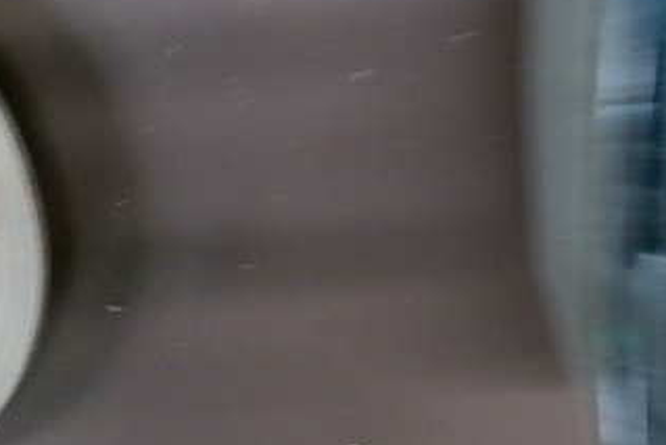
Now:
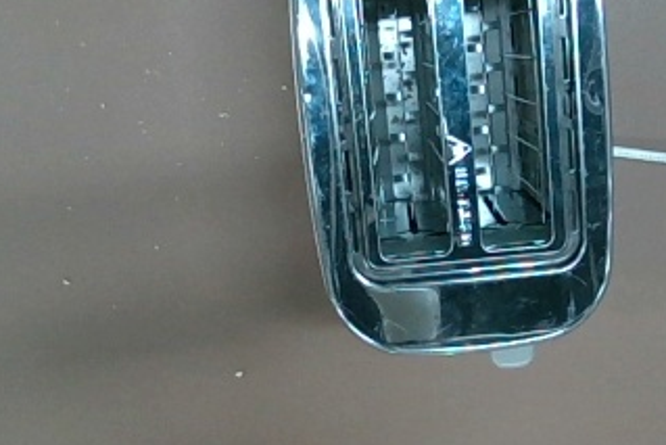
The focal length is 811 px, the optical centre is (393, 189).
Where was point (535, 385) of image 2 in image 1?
out of view
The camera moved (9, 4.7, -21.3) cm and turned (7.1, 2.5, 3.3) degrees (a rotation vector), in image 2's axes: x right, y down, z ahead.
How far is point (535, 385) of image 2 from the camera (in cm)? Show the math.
Match in image 1: out of view, so can't triangulate
Depth ≈ 61.5 cm
